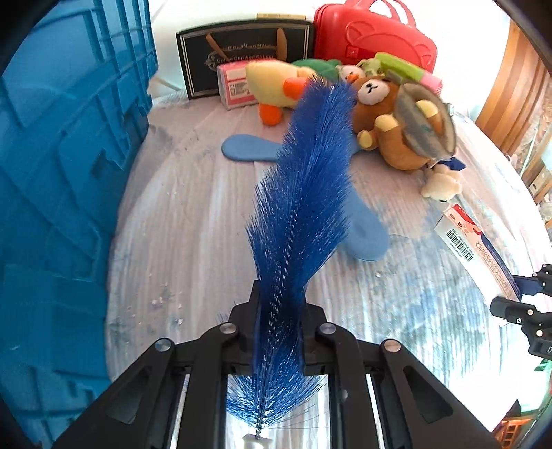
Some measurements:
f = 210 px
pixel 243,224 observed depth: 22.5 cm
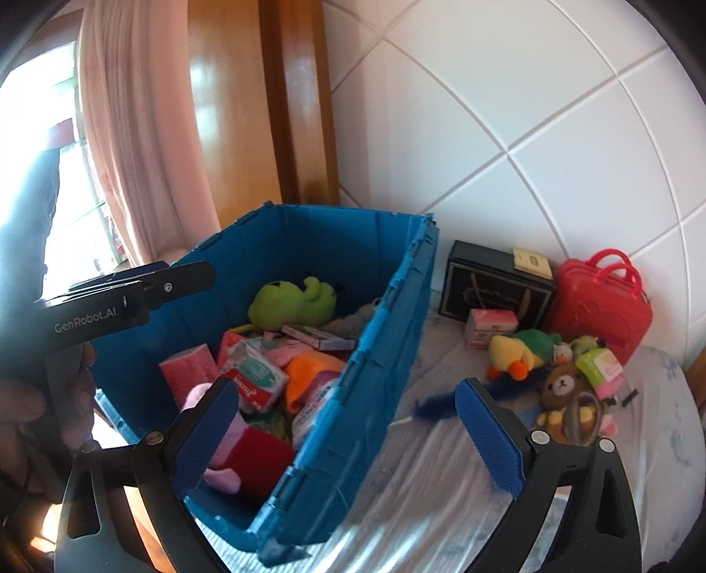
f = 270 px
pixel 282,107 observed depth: 53.8 cm
